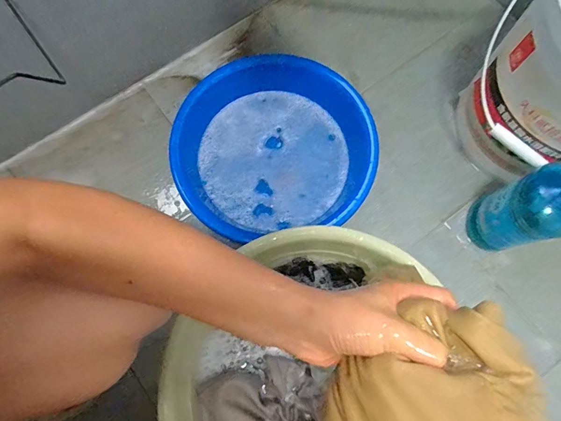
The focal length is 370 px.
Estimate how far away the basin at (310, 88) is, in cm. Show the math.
Edges: (169, 148), (379, 148)
Real size ≈ 37.9 cm
Apparent size = 379 − 169 = 210 px
Distance from the camera = focal length × real size / apparent size = 370 × 37.9 / 210 = 66.8 cm
